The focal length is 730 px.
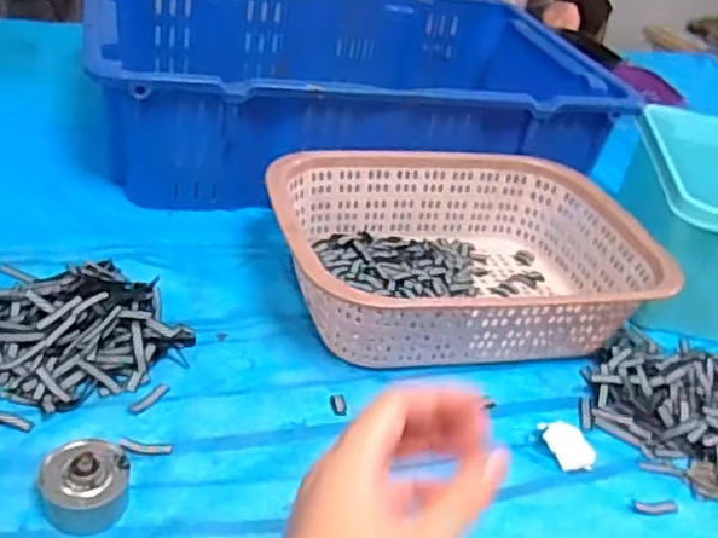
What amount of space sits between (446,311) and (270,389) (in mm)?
170

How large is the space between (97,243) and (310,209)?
234 mm

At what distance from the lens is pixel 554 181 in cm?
86.7

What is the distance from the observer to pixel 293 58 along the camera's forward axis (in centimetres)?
118.6

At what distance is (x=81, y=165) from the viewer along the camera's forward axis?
0.905m

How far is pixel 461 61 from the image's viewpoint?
1.231m

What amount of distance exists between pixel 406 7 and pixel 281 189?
0.607m

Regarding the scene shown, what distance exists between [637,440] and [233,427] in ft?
1.168

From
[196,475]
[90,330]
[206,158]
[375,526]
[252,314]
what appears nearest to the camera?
[375,526]

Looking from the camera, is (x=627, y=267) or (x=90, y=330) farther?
(x=627, y=267)

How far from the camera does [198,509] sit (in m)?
0.522

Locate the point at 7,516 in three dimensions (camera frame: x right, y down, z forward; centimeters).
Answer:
(-24.5, 17.3, 48.5)

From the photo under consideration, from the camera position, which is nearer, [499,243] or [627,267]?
[627,267]

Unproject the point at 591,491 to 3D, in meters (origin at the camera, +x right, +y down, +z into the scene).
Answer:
(0.189, 0.182, 0.602)

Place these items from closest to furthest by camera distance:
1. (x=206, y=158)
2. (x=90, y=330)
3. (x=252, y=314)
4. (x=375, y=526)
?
(x=375, y=526), (x=90, y=330), (x=252, y=314), (x=206, y=158)

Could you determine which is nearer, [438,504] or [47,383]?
[438,504]

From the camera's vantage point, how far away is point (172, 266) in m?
0.752

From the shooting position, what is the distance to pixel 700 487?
2.072 ft

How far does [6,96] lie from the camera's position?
1.051 metres

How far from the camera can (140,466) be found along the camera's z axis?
21.30 inches

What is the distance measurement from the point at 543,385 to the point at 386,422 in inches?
16.05

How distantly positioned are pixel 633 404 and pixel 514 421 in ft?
0.383

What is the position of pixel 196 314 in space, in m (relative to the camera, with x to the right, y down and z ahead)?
(-0.158, 0.045, 0.695)
